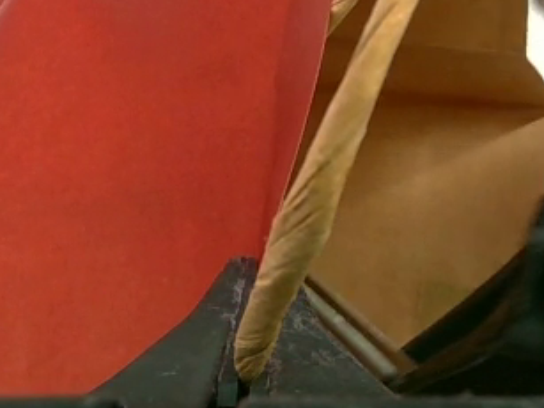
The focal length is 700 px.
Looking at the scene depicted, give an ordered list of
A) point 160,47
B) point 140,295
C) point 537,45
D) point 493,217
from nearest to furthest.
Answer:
1. point 140,295
2. point 160,47
3. point 493,217
4. point 537,45

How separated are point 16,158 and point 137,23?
0.050 metres

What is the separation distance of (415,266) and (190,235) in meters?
0.155

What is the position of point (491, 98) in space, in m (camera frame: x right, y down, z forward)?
(0.093, -0.045, 0.291)

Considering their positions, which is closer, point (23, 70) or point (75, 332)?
point (75, 332)

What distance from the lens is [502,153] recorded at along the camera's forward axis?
0.293 meters

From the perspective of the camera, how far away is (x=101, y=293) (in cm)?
16.7

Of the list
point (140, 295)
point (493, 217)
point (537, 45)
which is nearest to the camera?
point (140, 295)

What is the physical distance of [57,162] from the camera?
18.7 centimetres

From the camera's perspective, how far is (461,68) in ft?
0.919

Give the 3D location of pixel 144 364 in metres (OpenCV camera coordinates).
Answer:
(-0.016, 0.021, 0.089)

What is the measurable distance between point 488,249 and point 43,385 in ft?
0.635

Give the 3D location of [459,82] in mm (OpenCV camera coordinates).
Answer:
(78, -51, 287)

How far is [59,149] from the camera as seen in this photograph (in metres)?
0.189

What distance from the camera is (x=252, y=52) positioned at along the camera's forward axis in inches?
6.86

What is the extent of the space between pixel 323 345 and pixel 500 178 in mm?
219

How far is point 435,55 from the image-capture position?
0.906 feet

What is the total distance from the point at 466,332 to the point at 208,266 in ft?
0.285

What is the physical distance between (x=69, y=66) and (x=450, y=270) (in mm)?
177

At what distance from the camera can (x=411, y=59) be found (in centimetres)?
27.9

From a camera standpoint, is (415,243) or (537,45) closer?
(415,243)

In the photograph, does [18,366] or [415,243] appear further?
[415,243]

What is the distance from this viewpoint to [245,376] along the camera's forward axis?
0.085 metres
